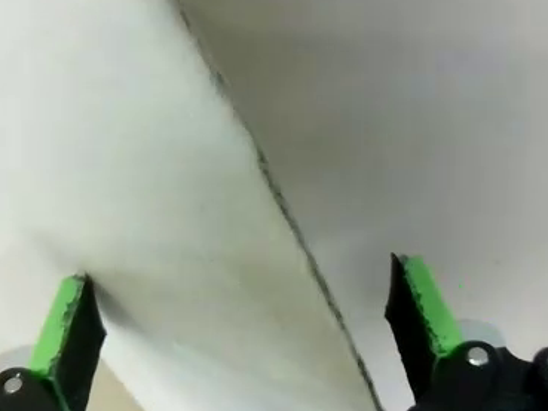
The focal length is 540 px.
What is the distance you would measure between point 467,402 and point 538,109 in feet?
0.726

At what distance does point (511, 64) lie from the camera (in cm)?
25.5

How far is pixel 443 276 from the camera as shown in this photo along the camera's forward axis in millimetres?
311

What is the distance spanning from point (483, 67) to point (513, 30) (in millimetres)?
25

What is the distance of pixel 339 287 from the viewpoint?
12.23 inches

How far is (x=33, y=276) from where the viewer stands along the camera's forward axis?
11.40 inches

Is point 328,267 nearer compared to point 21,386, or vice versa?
point 21,386

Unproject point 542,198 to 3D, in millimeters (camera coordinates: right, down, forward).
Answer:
(158, -2, 291)

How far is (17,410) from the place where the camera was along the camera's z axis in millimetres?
93

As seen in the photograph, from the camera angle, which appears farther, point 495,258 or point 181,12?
point 495,258

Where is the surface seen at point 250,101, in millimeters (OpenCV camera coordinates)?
(-11, -50, 259)

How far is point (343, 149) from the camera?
272 mm

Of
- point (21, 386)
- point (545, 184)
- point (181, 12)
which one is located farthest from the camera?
point (545, 184)

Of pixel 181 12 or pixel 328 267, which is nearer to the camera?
pixel 181 12

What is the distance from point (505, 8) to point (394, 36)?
0.061 m

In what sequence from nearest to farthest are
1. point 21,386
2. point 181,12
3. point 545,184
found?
point 21,386 < point 181,12 < point 545,184

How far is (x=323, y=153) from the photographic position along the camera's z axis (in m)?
0.273

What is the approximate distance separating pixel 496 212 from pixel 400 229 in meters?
0.058

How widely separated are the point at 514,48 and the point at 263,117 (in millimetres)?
135

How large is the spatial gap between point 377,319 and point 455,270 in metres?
0.055

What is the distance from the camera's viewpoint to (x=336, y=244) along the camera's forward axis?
29.7cm

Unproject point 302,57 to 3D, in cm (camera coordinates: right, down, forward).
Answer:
(1.4, -7.0, 25.0)

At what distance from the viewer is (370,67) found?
0.832 feet
